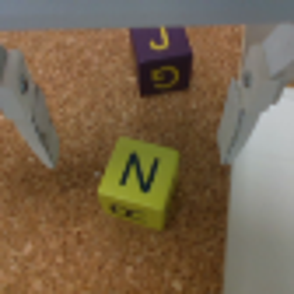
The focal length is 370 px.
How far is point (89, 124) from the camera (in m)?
0.245
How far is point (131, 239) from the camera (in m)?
0.205
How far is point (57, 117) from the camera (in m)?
0.248
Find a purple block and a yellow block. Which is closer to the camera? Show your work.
Purple block: pixel (162, 68), depth ≈ 23.3 cm
Yellow block: pixel (138, 183), depth ≈ 18.4 cm
Compare the depths: 18.4 < 23.3
Closer: yellow block
